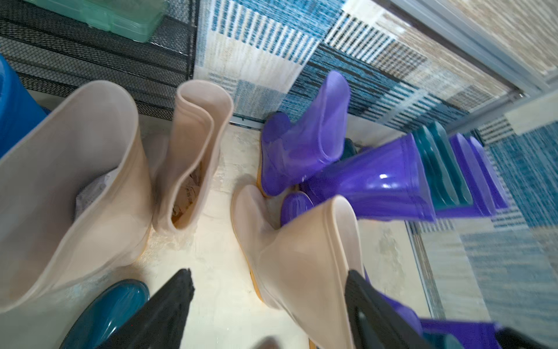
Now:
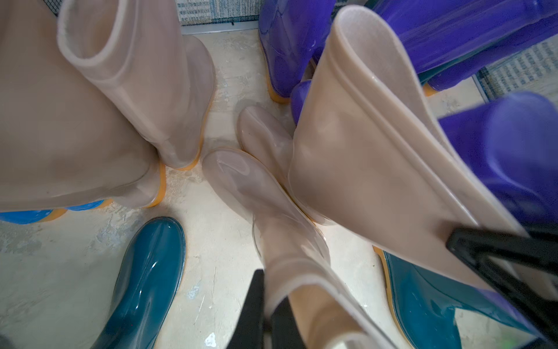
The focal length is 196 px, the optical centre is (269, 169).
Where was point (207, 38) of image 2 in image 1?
hidden
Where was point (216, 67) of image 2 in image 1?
[221, 152]
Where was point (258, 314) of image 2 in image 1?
on the gripper
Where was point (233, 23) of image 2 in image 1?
[243, 119]
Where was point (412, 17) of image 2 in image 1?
[362, 185]
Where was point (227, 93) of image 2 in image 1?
[224, 175]
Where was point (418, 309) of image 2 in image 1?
out of view
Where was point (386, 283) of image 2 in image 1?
out of view
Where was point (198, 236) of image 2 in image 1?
hidden
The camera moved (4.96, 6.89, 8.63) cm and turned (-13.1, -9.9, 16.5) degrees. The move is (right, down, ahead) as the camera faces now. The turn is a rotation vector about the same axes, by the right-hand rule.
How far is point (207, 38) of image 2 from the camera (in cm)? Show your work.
In image 1: hidden, so can't triangulate
Estimated depth ≈ 42.6 cm
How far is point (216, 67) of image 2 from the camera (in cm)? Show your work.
In image 1: (221, 152)
Lens distortion: small, but non-square pixels can throw off triangulation
Estimated depth ≈ 40.9 cm
